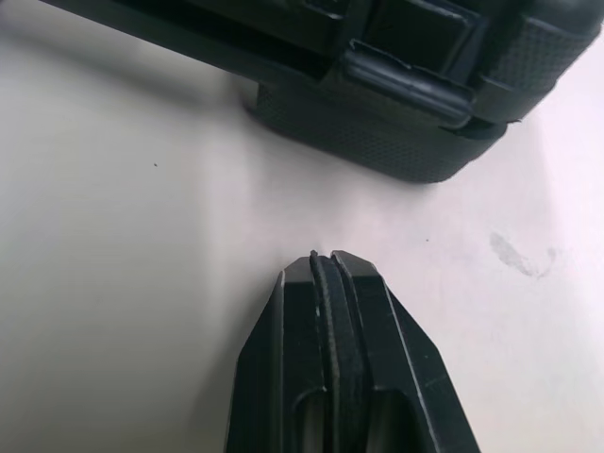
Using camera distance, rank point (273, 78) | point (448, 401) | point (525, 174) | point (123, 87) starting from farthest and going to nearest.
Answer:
point (525, 174) > point (123, 87) > point (273, 78) > point (448, 401)

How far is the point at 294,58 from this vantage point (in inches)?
2.86

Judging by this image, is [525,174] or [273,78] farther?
[525,174]

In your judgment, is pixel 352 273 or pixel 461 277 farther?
pixel 461 277

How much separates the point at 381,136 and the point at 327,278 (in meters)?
0.043

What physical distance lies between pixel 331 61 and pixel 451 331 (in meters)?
0.079

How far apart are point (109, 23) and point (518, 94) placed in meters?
0.083

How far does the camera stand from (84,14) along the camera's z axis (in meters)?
0.076

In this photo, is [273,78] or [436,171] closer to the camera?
[273,78]

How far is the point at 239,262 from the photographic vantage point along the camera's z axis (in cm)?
9.6

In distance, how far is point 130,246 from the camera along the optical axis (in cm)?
9.1

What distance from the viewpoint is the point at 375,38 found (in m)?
0.065

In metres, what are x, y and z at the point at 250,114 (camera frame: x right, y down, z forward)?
(-0.016, -0.034, 0.110)

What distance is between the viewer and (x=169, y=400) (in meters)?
0.082

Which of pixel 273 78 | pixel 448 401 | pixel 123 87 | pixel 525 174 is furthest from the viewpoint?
pixel 525 174

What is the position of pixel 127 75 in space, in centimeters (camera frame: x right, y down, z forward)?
(-4.9, -4.3, 10.2)

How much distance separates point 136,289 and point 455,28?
86 mm

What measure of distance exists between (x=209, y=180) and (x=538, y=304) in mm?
105

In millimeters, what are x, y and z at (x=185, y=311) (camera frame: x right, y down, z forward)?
(-28, 20, 89)

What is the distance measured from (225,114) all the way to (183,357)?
6.7cm

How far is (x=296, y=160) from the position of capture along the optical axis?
110 millimetres

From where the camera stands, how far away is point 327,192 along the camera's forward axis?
0.110 meters

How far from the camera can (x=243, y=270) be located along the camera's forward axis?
0.315 feet
